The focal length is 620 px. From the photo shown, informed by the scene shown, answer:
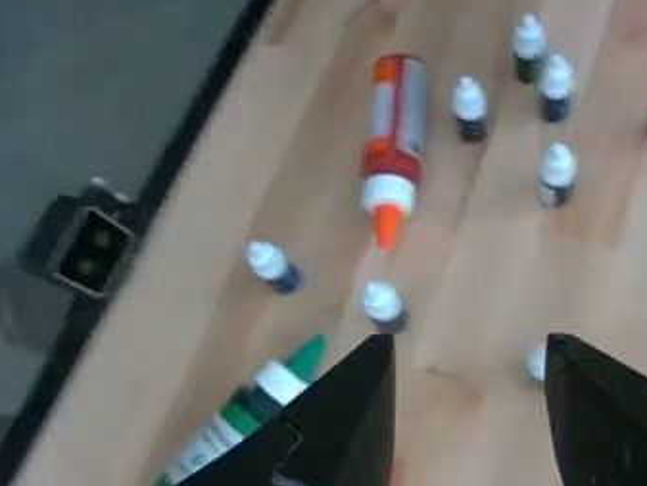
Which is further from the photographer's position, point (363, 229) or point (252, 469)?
point (363, 229)

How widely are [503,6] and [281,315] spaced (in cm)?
24.9

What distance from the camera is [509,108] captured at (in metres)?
0.374

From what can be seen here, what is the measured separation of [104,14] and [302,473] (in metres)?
1.978

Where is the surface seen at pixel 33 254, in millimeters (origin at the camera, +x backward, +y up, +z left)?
(-361, -7, 152)

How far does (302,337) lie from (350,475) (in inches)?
11.34

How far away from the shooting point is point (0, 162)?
5.619 feet

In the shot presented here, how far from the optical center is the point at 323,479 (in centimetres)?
6.0

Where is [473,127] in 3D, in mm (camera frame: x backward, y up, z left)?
(-358, 67, -87)

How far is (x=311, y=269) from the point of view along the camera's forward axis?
368mm

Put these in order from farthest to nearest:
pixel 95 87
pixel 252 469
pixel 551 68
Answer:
pixel 95 87
pixel 551 68
pixel 252 469

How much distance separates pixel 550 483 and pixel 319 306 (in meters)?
0.154

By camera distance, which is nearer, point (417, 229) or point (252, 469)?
point (252, 469)

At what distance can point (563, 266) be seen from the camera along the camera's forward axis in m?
0.323

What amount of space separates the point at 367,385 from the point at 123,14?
1.924 m

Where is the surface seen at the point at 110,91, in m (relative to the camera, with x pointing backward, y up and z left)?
(-1.707, 0.384, 0.531)

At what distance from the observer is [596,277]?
31.5cm

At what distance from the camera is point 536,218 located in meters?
0.339

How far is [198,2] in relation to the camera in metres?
1.756

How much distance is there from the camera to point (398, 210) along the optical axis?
13.55 inches

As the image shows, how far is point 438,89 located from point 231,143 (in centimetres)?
13.9

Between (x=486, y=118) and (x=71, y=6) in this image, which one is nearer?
(x=486, y=118)

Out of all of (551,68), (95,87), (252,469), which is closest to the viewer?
(252,469)
